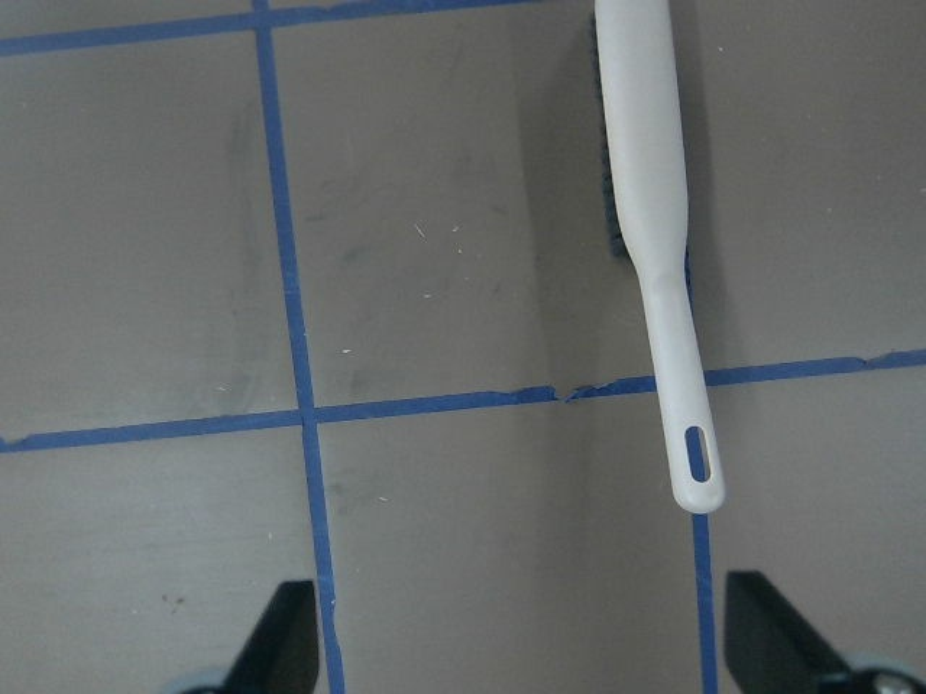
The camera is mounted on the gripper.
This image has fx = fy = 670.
Operator: Determine the left-right offset of the brush handle at [673, 343] from the fingertips.
1. 9.3 cm to the left
2. 9.3 cm to the right
Robot: 2. 9.3 cm to the right
Operator: How much farther forward along the gripper's pointing direction is the brush handle at [673, 343] than the fingertips?
1. 19.2 cm
2. 9.7 cm
Robot: 1. 19.2 cm
